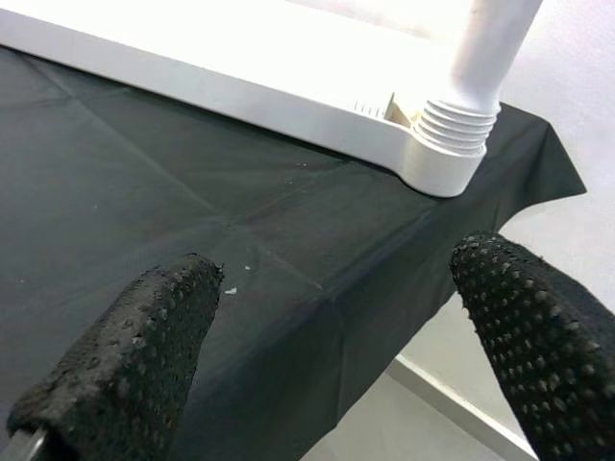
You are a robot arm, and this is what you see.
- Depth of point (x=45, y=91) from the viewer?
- Roughly 33.4 centimetres
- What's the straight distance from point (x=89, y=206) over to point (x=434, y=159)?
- Roughly 23.3 centimetres
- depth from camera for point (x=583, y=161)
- Roughly 53.9 centimetres
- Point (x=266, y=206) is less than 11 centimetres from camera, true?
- No
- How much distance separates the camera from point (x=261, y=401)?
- Roughly 19.3 centimetres
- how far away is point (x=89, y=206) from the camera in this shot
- Roughly 23.8 centimetres
